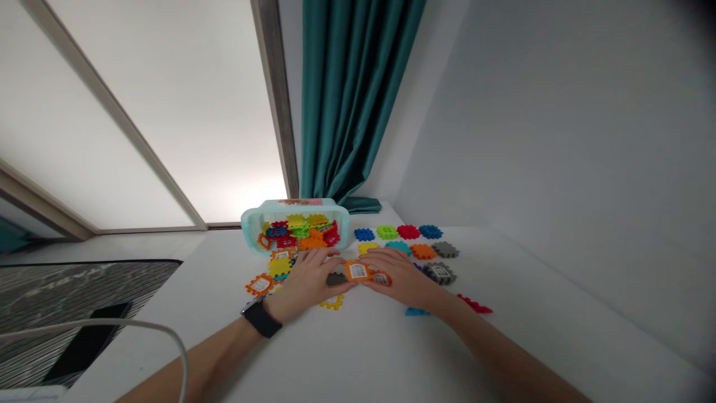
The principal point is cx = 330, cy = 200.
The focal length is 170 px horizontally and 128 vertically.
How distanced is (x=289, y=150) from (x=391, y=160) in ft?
1.983

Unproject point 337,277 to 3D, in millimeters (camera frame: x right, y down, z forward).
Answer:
(15, 232, 397)

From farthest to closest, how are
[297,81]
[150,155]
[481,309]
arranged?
[150,155] > [297,81] > [481,309]

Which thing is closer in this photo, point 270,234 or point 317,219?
point 270,234

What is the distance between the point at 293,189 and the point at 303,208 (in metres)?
0.723

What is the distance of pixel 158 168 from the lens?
1023mm

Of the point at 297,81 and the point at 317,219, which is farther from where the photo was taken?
the point at 297,81

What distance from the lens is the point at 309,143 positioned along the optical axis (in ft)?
2.531

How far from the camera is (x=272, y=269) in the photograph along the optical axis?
39.4cm

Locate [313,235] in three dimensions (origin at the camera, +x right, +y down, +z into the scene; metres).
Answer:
(-0.048, 0.131, 0.493)

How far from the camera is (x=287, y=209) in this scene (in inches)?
16.75

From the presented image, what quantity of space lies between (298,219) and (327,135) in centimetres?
52.7

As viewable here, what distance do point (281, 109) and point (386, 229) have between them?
2.710 ft

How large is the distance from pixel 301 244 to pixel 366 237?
0.188 m

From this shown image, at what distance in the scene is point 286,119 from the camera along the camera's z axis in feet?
2.720

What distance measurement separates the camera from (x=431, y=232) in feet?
1.749

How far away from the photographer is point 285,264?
41.0 centimetres

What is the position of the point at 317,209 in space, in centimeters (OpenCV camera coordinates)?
(-3.2, 2.7, 41.8)

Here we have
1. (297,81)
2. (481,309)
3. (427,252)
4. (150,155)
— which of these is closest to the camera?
(481,309)

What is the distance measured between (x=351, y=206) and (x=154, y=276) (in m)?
0.937

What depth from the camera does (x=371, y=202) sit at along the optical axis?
109.8cm

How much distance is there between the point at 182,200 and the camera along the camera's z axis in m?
1.220
